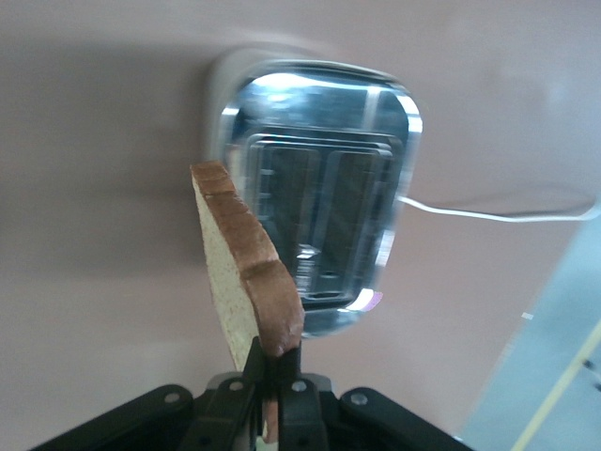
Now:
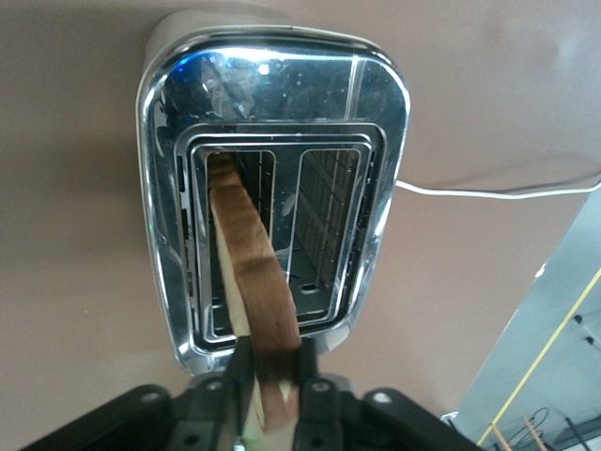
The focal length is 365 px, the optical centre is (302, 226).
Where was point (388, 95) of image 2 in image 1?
[400, 114]
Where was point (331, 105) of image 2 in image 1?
[356, 119]
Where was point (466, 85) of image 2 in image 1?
[467, 119]
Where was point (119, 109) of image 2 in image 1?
[180, 121]
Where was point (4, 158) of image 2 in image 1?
[85, 154]
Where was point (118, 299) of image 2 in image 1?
[155, 285]
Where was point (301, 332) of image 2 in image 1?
[319, 308]
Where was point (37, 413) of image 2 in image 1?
[70, 388]
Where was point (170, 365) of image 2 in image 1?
[191, 354]
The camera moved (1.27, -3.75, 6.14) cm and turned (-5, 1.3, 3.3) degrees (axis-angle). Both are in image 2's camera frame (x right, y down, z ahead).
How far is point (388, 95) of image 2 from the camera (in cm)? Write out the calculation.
In image 1: (400, 114)
Lens distortion: small
Corrected for the turn = (400, 114) rotated by (5, -1.3, -3.3) degrees = (386, 73)
Shift in y = 73 - 95 = -22 px
Pixels from centre = 73 - 226 = -153 px
Depth = (focal length × move down - pixels from centre × move ahead) / shift = (365 × (-3.75) - (-153) × 6.14) / (-22) = (-1368.75 - (-939.42)) / (-22) = -429.33 / (-22) = 19.5 cm
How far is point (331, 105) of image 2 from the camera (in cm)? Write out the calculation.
In image 1: (356, 119)
Lens distortion: small
Corrected for the turn = (356, 119) rotated by (5, -1.3, -3.3) degrees = (342, 81)
Shift in y = 81 - 105 = -24 px
Pixels from centre = 81 - 226 = -145 px
Depth = (focal length × move down - pixels from centre × move ahead) / shift = (365 × (-3.75) - (-145) × 6.14) / (-24) = (-1368.75 - (-890.3)) / (-24) = -478.45 / (-24) = 19.9 cm
